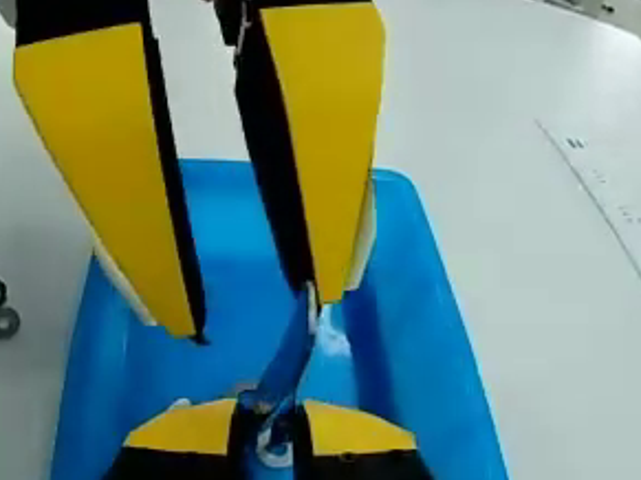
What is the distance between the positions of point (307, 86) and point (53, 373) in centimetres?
15.6

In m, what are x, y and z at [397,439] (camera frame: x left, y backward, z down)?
(-0.017, -0.091, 0.042)

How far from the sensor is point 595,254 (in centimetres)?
26.8

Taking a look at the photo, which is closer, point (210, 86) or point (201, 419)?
point (201, 419)

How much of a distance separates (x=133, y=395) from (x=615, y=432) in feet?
0.724

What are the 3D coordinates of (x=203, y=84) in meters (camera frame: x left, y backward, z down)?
(0.083, -0.314, -0.112)

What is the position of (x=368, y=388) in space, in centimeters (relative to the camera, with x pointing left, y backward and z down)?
(-2.0, -17.9, 6.0)

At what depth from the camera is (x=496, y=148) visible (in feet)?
1.070

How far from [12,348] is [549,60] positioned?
23.46 inches

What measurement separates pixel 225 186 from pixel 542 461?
0.182 m

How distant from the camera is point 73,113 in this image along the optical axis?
59 millimetres

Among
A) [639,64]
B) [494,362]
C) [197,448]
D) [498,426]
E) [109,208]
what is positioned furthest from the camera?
[639,64]

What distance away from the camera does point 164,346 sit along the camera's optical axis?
6.91 inches

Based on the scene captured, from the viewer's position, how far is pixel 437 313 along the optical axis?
6.21 inches

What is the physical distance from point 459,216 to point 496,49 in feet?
1.043

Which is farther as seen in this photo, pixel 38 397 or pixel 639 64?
pixel 639 64

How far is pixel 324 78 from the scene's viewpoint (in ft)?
0.232

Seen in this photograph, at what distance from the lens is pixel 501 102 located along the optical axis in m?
0.381

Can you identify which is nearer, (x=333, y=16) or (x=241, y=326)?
(x=333, y=16)

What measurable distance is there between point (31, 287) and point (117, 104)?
0.161 meters

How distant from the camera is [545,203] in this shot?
293 millimetres

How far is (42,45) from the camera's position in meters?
0.056

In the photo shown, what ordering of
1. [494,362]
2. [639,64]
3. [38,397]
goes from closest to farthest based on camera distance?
1. [38,397]
2. [494,362]
3. [639,64]
